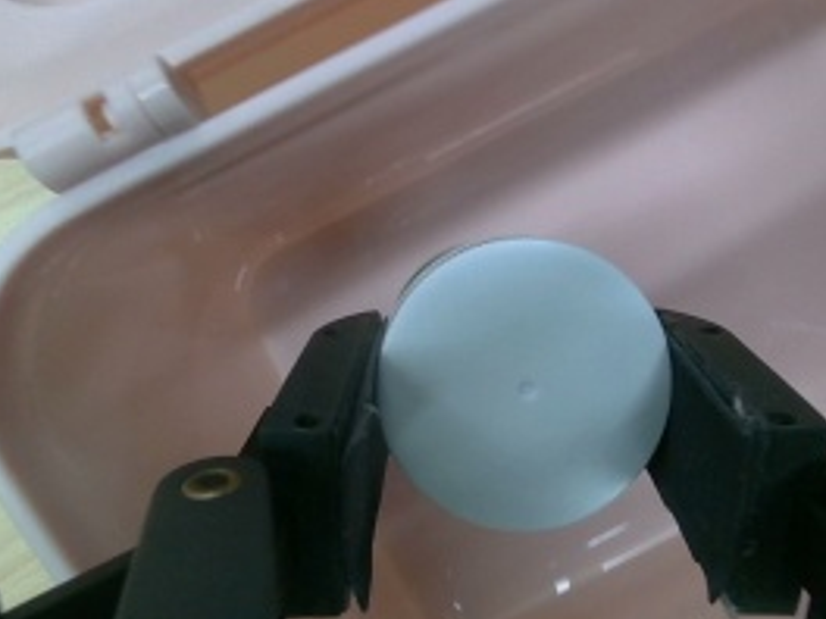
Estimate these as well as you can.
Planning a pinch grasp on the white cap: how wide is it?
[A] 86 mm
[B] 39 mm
B
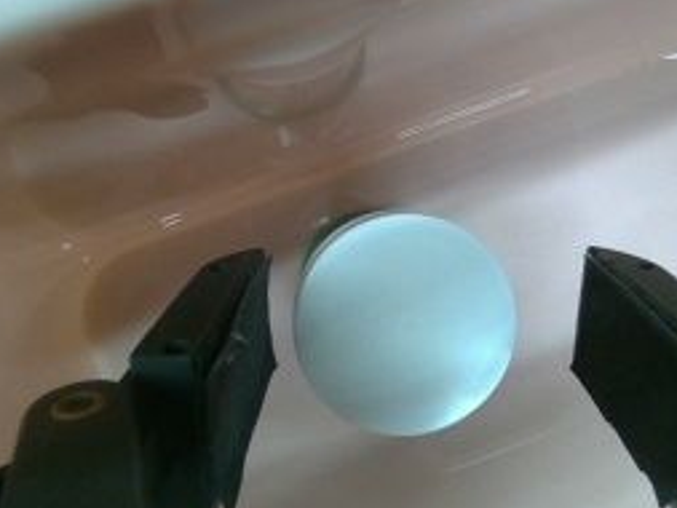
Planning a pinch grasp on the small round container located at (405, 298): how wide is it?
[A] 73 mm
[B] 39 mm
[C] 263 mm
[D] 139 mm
B
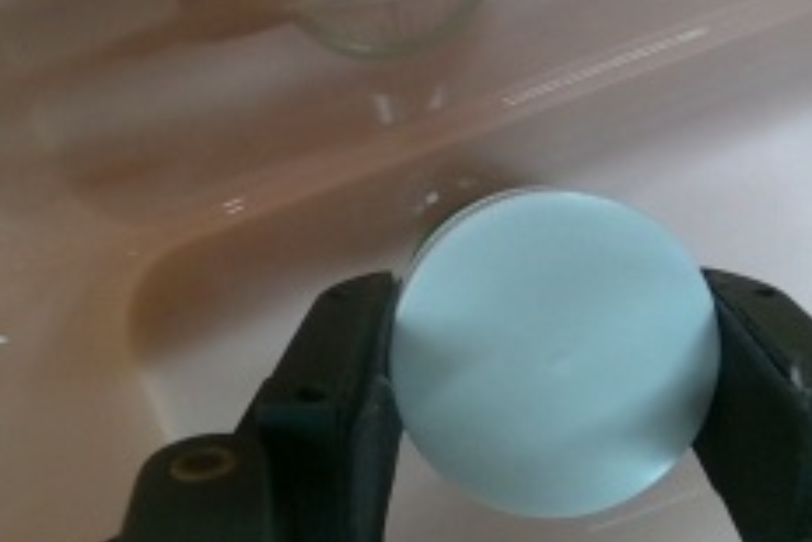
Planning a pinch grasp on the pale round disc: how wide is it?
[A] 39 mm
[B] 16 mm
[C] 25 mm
A
